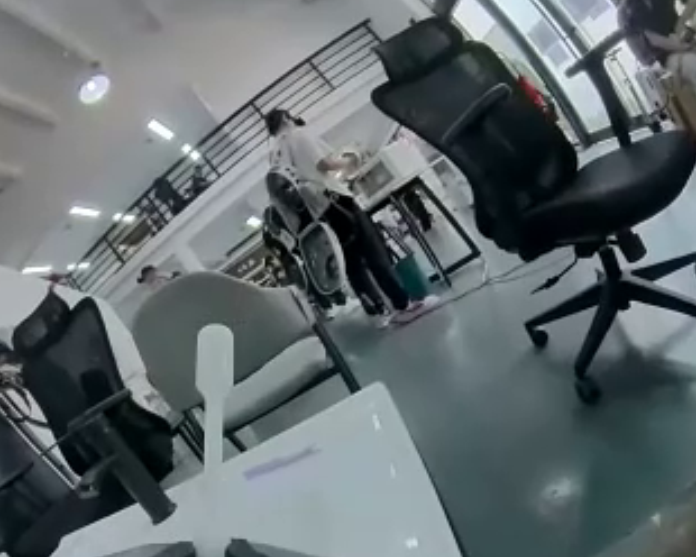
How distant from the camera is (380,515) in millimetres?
216

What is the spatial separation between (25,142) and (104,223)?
199.0cm

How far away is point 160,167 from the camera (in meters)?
5.521

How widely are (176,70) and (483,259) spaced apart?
5.306 m

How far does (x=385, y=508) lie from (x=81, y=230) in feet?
22.625

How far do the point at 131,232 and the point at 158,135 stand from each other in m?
1.765

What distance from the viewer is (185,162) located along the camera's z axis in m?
5.456

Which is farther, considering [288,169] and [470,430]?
[288,169]

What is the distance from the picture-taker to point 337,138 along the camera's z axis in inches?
220.65

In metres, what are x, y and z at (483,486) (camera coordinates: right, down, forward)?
(0.362, 0.465, 0.758)

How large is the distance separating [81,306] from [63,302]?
0.303ft

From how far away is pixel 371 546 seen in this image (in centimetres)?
18.8

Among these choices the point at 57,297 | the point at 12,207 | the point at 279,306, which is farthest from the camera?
the point at 12,207

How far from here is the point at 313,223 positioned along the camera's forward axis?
223.0cm

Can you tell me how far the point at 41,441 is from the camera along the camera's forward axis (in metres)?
0.921

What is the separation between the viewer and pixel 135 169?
529.8cm

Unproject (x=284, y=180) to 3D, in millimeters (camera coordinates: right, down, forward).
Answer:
(-363, -606, 2135)

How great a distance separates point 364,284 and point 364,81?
4387mm

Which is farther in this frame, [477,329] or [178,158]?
[178,158]

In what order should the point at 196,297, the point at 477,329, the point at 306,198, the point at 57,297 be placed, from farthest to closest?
the point at 306,198 → the point at 477,329 → the point at 57,297 → the point at 196,297

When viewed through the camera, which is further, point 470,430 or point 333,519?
point 470,430

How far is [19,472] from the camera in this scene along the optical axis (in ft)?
2.108

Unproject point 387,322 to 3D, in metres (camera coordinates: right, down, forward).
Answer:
(0.266, 0.285, 2.382)
